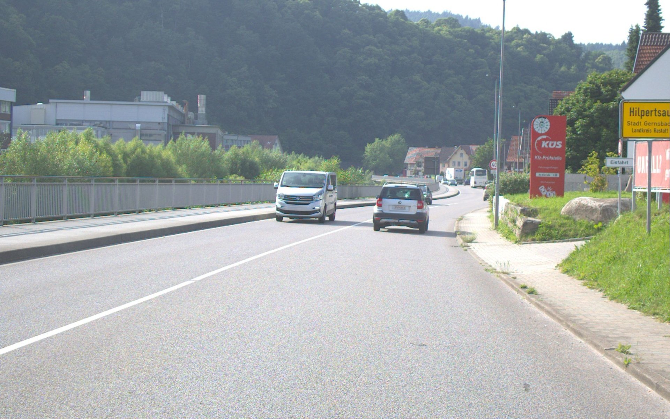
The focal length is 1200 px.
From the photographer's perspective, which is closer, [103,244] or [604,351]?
[604,351]

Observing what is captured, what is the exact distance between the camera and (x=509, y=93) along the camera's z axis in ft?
137

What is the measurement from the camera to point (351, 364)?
9711 millimetres

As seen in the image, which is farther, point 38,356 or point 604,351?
point 604,351

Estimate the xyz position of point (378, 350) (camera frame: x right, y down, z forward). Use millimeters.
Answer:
(406, 1288, 10713)

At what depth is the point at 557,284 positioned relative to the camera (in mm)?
17826

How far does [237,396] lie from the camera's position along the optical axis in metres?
8.19

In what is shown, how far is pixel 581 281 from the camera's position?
60.4ft

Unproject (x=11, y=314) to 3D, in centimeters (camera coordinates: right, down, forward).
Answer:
(-336, 113, 1250)

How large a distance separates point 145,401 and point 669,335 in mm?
6072

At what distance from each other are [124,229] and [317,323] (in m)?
15.8

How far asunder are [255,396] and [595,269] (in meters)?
12.1

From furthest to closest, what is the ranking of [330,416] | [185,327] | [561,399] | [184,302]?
[184,302] → [185,327] → [561,399] → [330,416]

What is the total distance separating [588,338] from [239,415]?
5490mm

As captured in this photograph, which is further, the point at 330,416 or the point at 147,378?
the point at 147,378

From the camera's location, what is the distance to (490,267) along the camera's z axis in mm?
22011

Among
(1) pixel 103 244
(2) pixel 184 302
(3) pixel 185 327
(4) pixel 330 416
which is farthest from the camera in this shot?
(1) pixel 103 244

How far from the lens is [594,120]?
233 ft

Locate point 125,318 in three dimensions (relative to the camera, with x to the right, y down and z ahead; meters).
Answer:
(-2.14, 1.16, 12.34)

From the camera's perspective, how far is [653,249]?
58.5 feet

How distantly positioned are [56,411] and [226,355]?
2596mm

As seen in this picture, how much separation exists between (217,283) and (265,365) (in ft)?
24.0

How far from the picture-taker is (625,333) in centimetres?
1188
